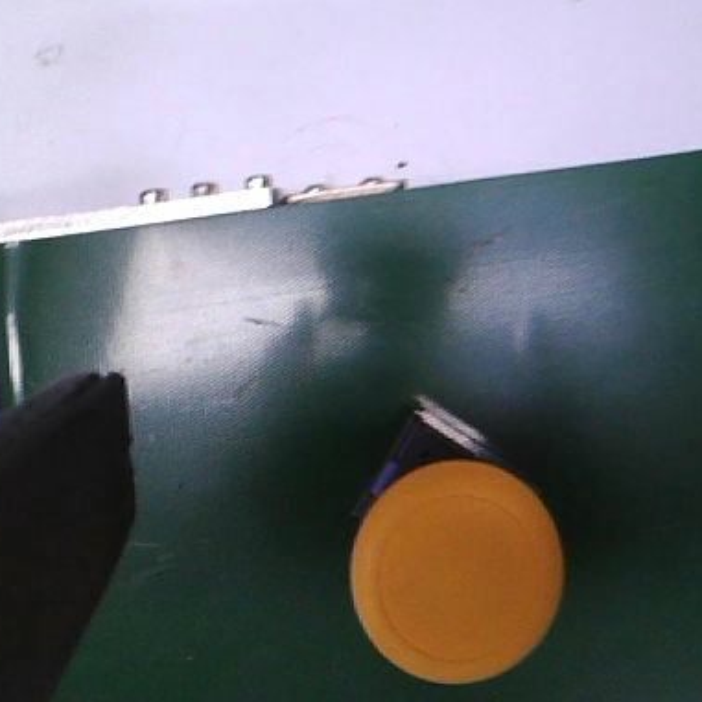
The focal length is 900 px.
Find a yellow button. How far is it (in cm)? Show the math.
Location: (457, 551)
Opposite edges: (352, 572), (562, 572)
Size in the image = 562 − 352 = 210 px
Actual size ≈ 3.8 cm
Distance from the camera = focal length × actual size ÷ size in the image = 900 × 3.8 ÷ 210 = 16.3 cm
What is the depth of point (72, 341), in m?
0.229
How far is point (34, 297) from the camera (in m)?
0.229
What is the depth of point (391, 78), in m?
0.305
